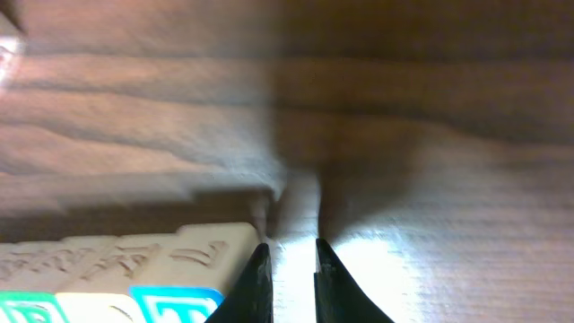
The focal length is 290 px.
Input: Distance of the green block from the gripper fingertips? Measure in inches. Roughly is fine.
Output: 3 inches.
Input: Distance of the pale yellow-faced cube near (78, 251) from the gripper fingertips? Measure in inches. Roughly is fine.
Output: 3 inches.
